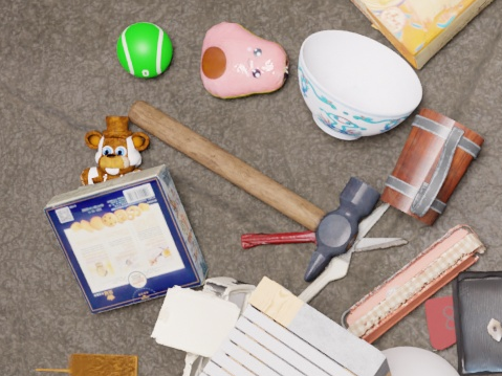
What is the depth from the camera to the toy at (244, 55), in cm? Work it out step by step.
Edge pixels: (200, 60), (288, 60)
Actual span across the line of sight ≈ 10.3 cm
Span in pixels = 288 - 200 = 88 px
Focal length ≈ 960 px
Distance from the camera = focal length * actual span / span in pixels = 960 * 10.3 / 88 = 112.4 cm
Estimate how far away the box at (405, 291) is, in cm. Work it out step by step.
Edge pixels: (351, 333), (476, 234)
Actual span across the line of sight ≈ 17.9 cm
Span in pixels = sqrt((476 - 351)^2 + (333 - 234)^2) = 159 px
Distance from the camera = focal length * actual span / span in pixels = 960 * 17.9 / 159 = 108.1 cm
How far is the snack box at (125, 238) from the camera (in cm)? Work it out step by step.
Edge pixels: (68, 261), (189, 221)
Actual span across the line of sight ≈ 14.8 cm
Span in pixels = sqrt((189 - 68)^2 + (261 - 221)^2) = 127 px
Distance from the camera = focal length * actual span / span in pixels = 960 * 14.8 / 127 = 111.9 cm
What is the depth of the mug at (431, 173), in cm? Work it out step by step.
Edge pixels: (452, 119), (403, 212)
Actual span across the line of sight ≈ 11.6 cm
Span in pixels = sqrt((452 - 403)^2 + (212 - 119)^2) = 105 px
Distance from the camera = focal length * actual span / span in pixels = 960 * 11.6 / 105 = 106.1 cm
